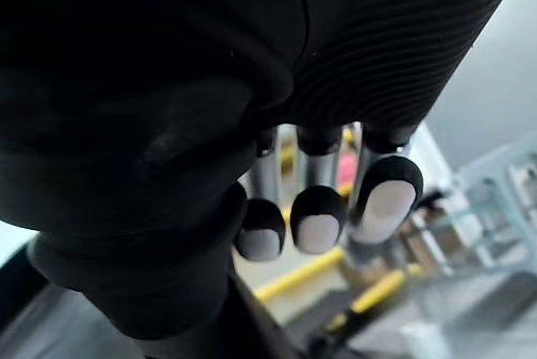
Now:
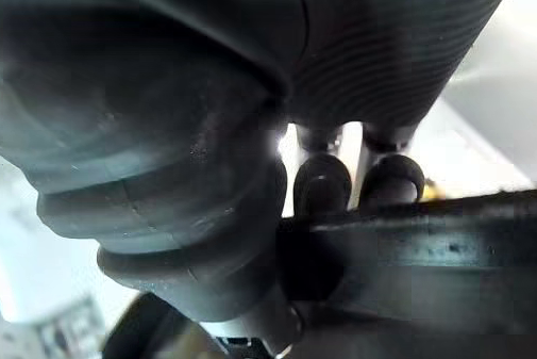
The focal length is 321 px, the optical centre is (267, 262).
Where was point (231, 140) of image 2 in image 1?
on the gripper
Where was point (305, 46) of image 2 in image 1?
on the gripper
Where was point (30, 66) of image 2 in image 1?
on the gripper
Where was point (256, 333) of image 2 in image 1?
on the gripper
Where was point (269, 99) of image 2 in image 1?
on the gripper
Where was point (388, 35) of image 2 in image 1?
on the gripper
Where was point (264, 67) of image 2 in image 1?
on the gripper
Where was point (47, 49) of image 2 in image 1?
on the gripper
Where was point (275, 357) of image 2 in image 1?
on the gripper
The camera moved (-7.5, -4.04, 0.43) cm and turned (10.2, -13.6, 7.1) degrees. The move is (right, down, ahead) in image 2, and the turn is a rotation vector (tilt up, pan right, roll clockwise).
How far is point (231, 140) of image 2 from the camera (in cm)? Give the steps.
In image 1: it moves with the camera, so can't triangulate
Estimated depth ~ 5.8 cm
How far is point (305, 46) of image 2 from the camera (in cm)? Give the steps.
In image 1: it moves with the camera, so can't triangulate
Estimated depth ~ 6.0 cm
